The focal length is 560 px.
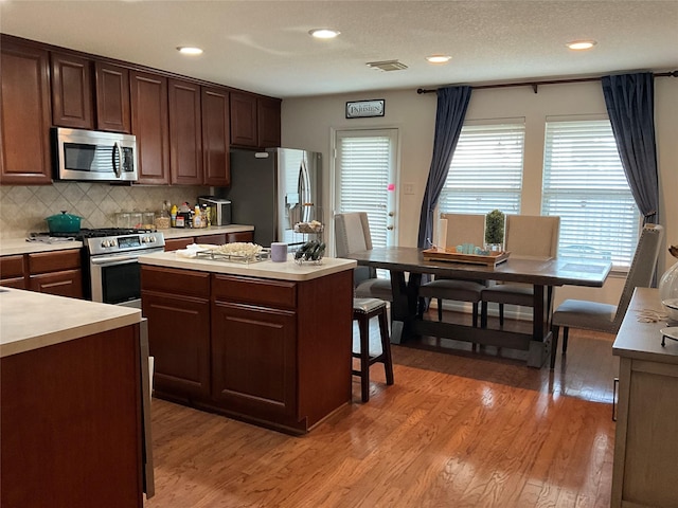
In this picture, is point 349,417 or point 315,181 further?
point 315,181

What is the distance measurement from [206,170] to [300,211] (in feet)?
3.36

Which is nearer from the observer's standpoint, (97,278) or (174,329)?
(174,329)

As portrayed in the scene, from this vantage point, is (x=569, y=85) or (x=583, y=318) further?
(x=569, y=85)

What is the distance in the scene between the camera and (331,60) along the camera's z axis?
4.31m

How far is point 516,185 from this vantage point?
17.3 feet

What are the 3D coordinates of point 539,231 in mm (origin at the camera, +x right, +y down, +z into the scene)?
(1647, -187, 4602)

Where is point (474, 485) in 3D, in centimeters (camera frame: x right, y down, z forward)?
(58, 99, 241)

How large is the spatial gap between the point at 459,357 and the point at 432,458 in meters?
1.67

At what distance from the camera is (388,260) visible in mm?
4141

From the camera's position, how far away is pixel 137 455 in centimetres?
177

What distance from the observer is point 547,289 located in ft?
13.5

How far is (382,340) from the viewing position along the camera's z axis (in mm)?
3531

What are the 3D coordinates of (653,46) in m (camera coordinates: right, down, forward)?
(2.10, -1.39, 3.76)

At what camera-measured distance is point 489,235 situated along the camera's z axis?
4.20m

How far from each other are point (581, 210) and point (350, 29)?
2.82 metres

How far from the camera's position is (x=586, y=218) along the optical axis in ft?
16.5

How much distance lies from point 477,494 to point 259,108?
4.72 m

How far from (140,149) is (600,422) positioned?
394cm

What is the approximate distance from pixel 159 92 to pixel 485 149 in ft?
9.93

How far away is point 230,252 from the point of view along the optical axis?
3053 mm

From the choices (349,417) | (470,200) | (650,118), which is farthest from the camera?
(470,200)

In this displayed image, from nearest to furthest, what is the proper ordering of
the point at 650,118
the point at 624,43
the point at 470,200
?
the point at 624,43, the point at 650,118, the point at 470,200
